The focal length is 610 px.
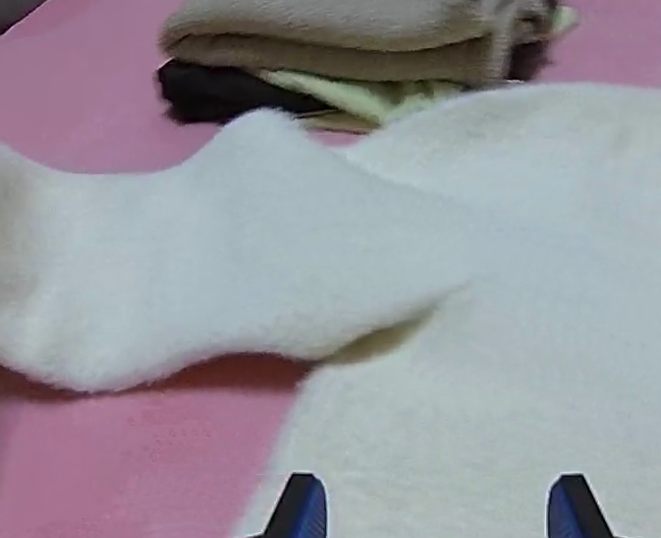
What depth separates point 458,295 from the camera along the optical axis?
26.4 centimetres

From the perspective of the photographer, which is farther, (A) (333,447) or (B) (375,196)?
(B) (375,196)

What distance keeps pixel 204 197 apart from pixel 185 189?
0.072 feet

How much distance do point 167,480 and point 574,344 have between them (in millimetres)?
181

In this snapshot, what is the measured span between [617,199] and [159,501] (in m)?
0.275

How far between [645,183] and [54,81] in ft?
1.942

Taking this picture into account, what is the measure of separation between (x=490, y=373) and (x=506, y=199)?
0.374 ft

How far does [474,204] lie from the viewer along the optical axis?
1.015 feet

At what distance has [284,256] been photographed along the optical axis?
0.285m

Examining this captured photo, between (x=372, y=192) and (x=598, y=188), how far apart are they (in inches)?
4.95

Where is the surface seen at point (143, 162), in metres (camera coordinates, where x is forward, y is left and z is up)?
(0.421, 0.138, 0.078)

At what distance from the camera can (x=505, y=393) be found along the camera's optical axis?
22.6 cm

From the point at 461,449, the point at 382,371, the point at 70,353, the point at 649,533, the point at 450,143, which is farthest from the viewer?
the point at 450,143

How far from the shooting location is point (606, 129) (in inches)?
13.33

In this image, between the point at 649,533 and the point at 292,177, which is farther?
the point at 292,177

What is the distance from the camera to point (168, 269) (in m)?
0.305

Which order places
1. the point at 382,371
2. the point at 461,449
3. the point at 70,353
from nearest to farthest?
the point at 461,449 < the point at 382,371 < the point at 70,353

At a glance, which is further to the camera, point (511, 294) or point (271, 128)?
point (271, 128)

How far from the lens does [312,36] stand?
0.365 m

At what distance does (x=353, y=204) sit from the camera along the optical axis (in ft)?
1.006

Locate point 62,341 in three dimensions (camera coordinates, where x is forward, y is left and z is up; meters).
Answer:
(0.293, 0.143, -0.035)

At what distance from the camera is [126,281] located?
12.35 inches

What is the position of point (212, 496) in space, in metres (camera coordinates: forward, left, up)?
(0.225, 0.049, -0.088)
